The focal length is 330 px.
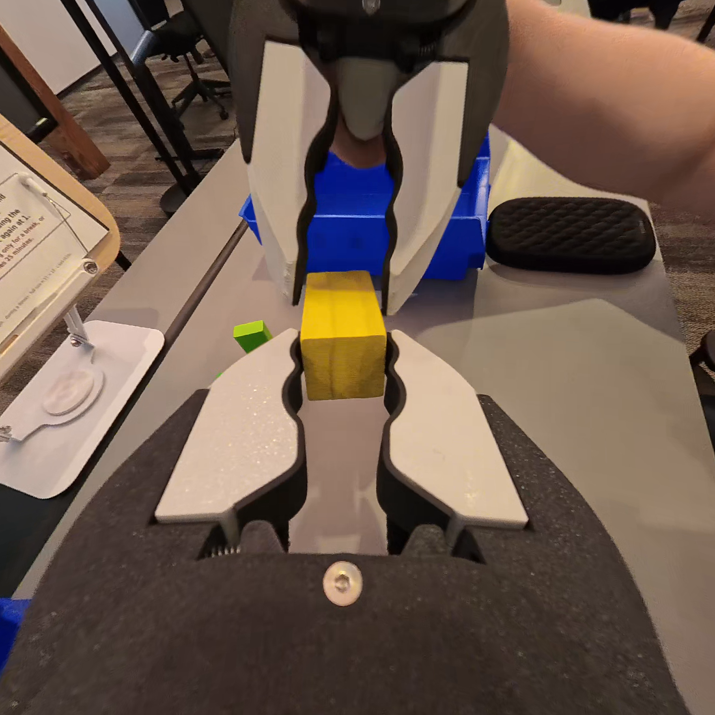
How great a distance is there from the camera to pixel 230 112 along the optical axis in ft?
8.542

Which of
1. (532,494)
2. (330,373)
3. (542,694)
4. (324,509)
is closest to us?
(542,694)

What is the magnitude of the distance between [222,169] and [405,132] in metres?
0.709

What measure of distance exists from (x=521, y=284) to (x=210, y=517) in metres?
0.431

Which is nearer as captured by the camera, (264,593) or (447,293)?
(264,593)

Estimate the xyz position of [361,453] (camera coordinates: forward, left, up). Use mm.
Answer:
(325, -3, -94)

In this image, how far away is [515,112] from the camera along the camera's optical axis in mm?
214

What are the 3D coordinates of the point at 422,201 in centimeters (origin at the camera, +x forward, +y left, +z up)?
(12.5, -2.5, 6.0)

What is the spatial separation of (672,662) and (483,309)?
31.5 cm

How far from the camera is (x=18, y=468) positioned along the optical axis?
362 mm

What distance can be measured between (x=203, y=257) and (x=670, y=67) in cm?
54.8

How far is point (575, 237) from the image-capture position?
0.409 meters

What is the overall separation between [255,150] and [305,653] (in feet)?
0.473

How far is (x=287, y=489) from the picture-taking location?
0.230 ft

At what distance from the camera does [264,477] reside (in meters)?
0.069

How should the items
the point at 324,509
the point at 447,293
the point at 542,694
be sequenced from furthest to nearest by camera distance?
the point at 447,293, the point at 324,509, the point at 542,694

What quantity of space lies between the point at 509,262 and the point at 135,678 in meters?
0.468

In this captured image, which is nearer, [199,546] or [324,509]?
[199,546]

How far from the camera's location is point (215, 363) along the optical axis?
16.10 inches

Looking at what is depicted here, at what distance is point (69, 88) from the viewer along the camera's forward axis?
12.178ft

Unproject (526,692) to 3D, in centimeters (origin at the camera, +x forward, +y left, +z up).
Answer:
(4.1, -2.0, -4.1)

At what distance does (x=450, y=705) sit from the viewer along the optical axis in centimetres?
4.0
